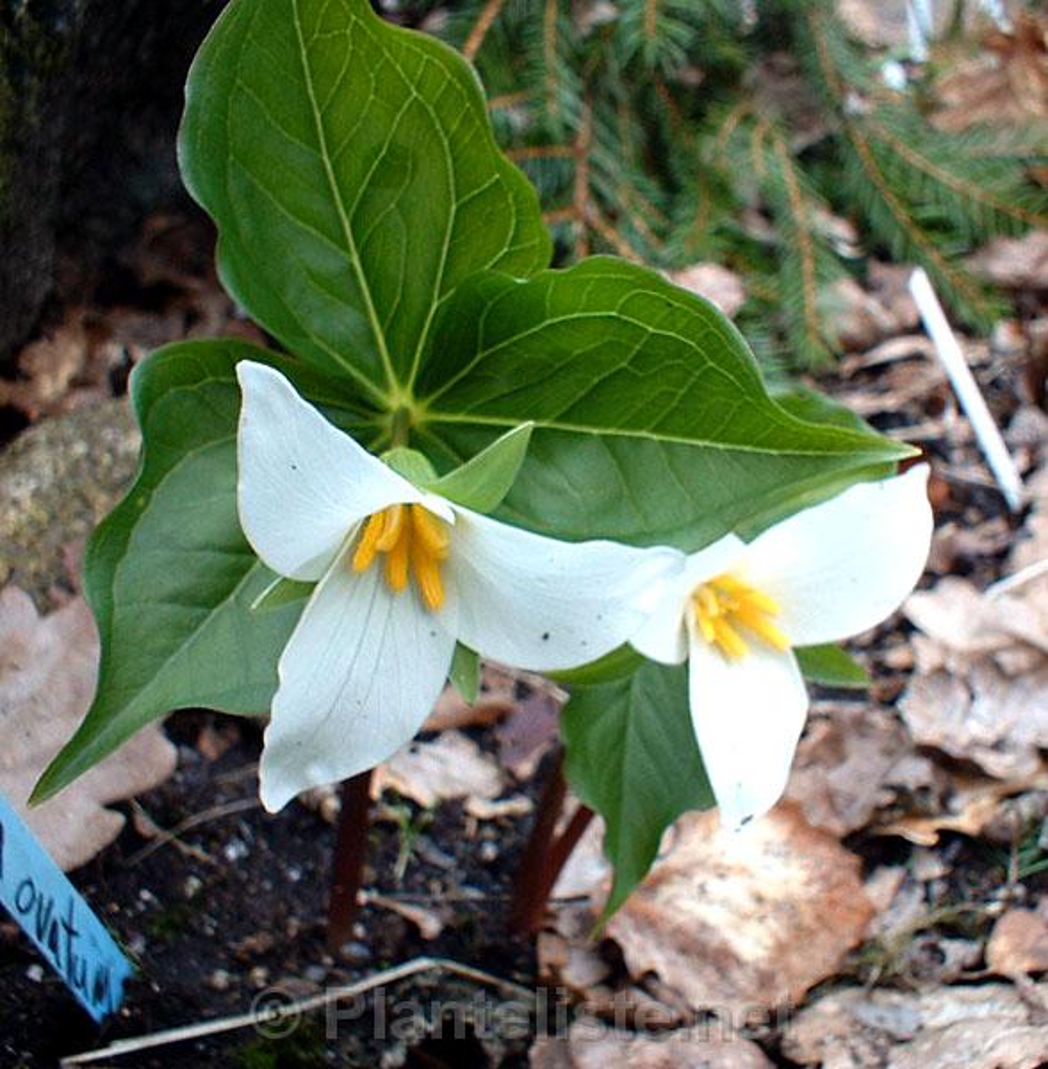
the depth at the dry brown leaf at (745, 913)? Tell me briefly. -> The camera is separated from the dry brown leaf at (745, 913) by 0.510 meters.
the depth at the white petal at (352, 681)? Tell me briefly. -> The camera is separated from the white petal at (352, 681) by 0.374 meters.
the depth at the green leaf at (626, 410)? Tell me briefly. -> The camera is separated from the green leaf at (626, 410) by 0.398 meters.
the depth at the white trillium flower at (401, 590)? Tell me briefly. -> The camera is separated from the white trillium flower at (401, 590) by 0.384 meters.
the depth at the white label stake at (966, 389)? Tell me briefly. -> The camera is separated from the white label stake at (966, 389) by 0.587 meters.
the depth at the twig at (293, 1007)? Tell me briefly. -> The camera is separated from the twig at (293, 1007) by 0.462 meters.
